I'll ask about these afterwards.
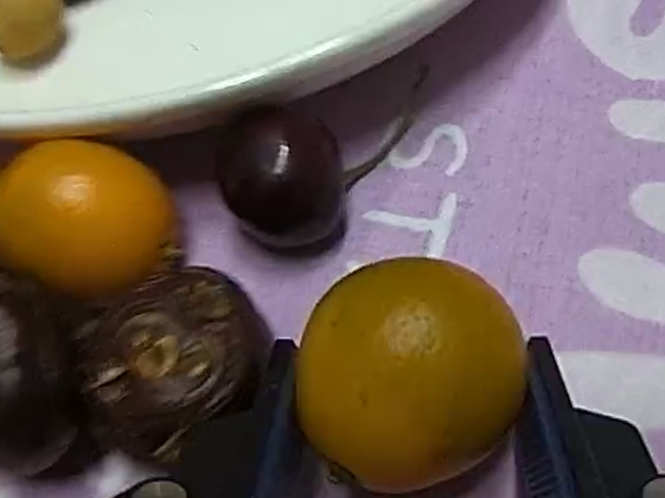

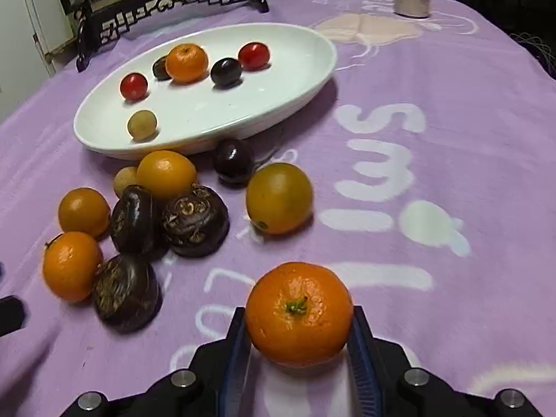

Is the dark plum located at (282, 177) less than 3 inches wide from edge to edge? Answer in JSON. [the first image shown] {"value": true}
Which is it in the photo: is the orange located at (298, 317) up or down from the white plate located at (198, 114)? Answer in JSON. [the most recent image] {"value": "down"}
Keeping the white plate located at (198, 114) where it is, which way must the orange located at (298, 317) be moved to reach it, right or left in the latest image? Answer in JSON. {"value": "left"}
